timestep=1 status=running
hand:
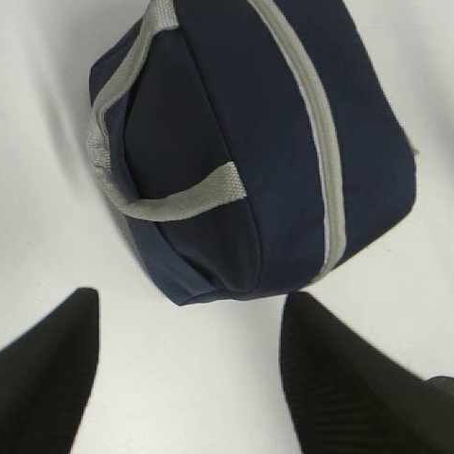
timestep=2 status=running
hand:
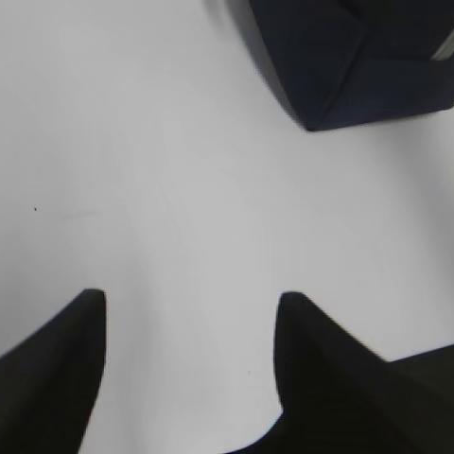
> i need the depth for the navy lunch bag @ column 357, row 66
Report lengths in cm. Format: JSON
{"answer_cm": 31.6}
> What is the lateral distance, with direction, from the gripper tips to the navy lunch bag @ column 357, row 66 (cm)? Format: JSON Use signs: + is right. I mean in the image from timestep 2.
{"right_cm": 11.2}
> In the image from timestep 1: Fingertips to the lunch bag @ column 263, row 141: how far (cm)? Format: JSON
{"answer_cm": 15.0}
